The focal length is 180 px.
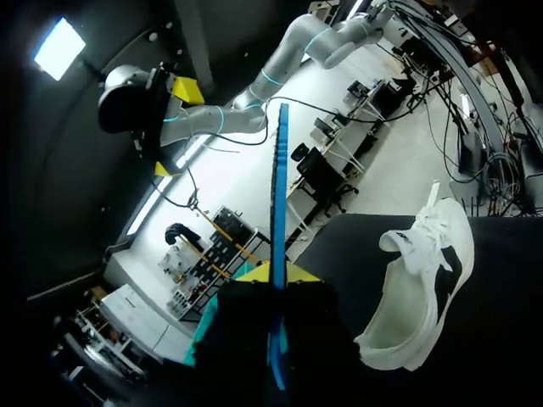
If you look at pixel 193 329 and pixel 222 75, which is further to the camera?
pixel 222 75

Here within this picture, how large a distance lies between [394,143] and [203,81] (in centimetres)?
326.6

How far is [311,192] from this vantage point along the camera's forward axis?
9.101 ft

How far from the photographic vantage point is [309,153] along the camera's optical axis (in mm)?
2368

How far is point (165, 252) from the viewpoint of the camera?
2994 mm

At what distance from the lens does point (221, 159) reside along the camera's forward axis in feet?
10.26

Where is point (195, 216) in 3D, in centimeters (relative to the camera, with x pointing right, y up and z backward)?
(-147.0, -31.4, -305.9)

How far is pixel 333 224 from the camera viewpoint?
0.69 m

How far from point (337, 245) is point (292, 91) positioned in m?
3.67

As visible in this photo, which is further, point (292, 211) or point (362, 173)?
point (292, 211)

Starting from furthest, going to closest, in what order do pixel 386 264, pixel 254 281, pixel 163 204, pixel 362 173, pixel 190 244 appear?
pixel 163 204
pixel 362 173
pixel 190 244
pixel 386 264
pixel 254 281

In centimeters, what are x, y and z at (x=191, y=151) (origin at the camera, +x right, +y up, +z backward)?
(-146.9, 84.4, -280.7)

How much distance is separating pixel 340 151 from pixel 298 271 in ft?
11.27

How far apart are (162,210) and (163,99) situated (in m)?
3.52

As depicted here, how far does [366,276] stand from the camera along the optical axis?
13.21 inches

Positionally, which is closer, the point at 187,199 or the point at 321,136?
the point at 187,199

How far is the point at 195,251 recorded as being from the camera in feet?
8.20

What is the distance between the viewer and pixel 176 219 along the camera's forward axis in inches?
119.12

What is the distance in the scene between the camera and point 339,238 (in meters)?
0.57

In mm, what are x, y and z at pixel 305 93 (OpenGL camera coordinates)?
(635, 2272, -3322)

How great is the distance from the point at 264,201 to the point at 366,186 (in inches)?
68.44

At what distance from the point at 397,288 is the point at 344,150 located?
132.15 inches

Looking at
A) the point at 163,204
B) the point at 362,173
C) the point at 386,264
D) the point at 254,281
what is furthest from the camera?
the point at 163,204
